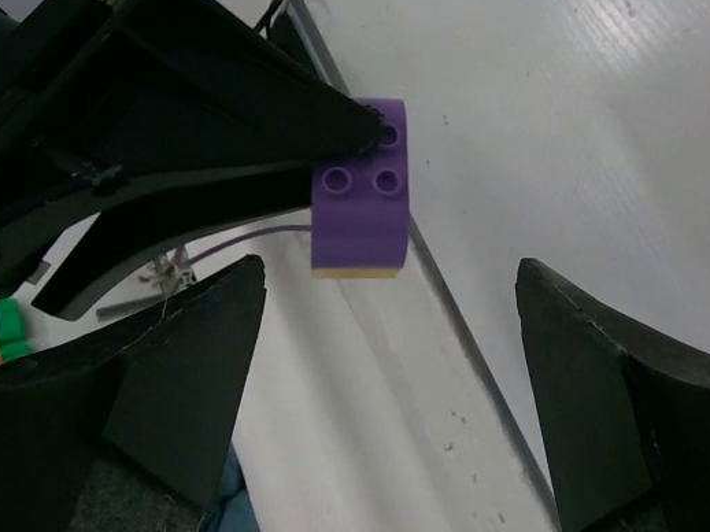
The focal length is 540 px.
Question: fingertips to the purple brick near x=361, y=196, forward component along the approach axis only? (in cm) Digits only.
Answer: 3.0

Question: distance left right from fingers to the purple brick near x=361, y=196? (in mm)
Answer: 10 to the left

